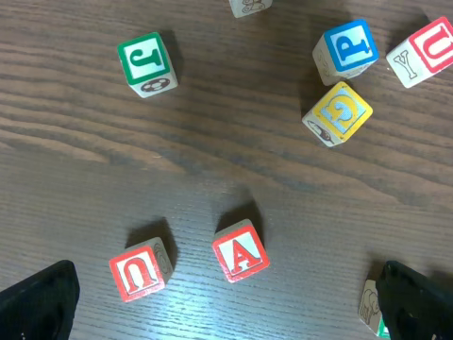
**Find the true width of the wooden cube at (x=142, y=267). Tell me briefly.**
Roughly 3.7 cm.

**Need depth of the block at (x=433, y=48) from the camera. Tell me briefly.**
About 20.1 cm from the camera.

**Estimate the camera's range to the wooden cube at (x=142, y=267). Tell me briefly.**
It's about 19.9 cm away.

